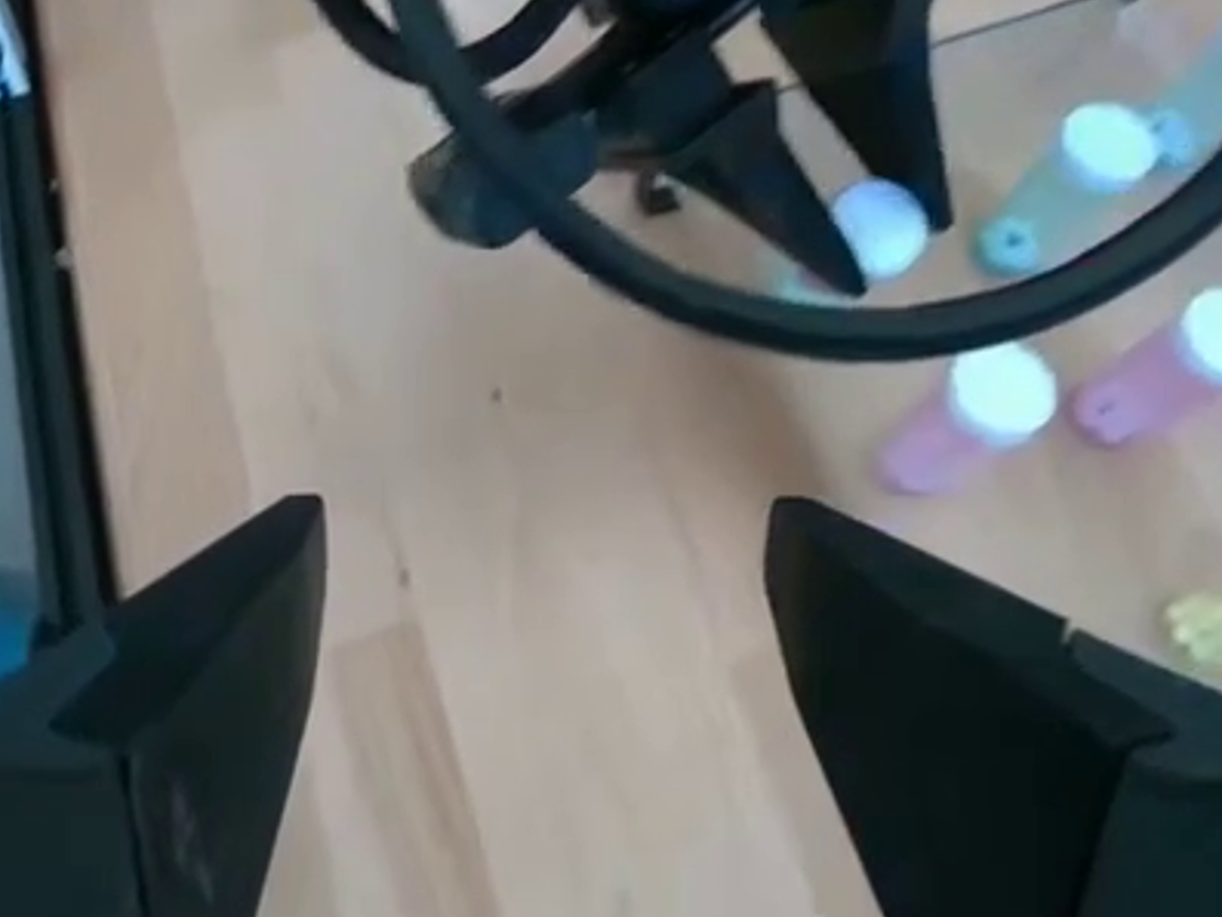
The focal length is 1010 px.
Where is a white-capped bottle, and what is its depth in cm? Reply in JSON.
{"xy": [1103, 155], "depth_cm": 28.5}
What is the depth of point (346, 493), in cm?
36.1
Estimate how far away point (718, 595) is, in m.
0.342
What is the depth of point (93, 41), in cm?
44.5
